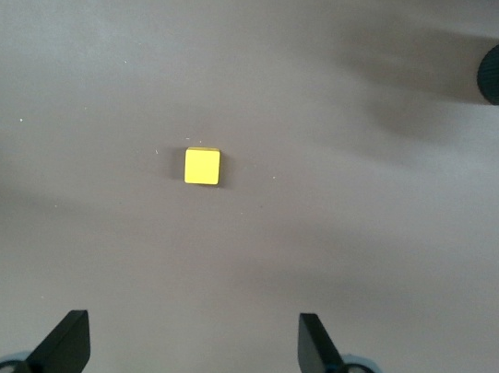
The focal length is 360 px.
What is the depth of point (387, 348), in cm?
64.5
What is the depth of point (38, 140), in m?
0.56
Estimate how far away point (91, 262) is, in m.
0.61
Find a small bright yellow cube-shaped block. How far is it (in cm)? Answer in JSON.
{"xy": [203, 160], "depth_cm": 52.3}
